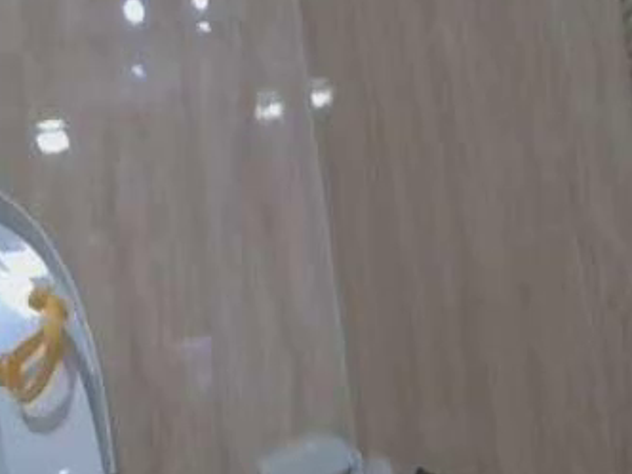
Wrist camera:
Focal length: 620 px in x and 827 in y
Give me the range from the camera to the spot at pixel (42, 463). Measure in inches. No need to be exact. 19 inches.
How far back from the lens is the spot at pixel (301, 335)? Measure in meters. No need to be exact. 0.77 meters.
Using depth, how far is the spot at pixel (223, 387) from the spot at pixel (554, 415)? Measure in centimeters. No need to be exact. 43 centimeters.
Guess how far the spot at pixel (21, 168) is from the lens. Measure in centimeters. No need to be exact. 76 centimeters.
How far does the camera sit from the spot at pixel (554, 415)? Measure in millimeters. 396 millimeters.
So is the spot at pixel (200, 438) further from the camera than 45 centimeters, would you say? Yep.
